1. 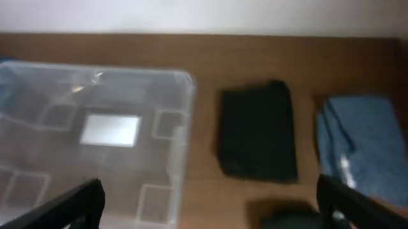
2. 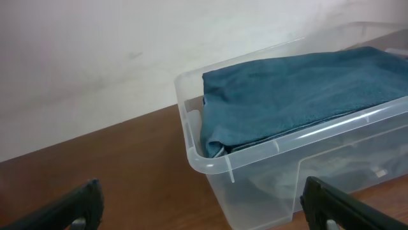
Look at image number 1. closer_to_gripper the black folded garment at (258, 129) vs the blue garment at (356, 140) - the black folded garment
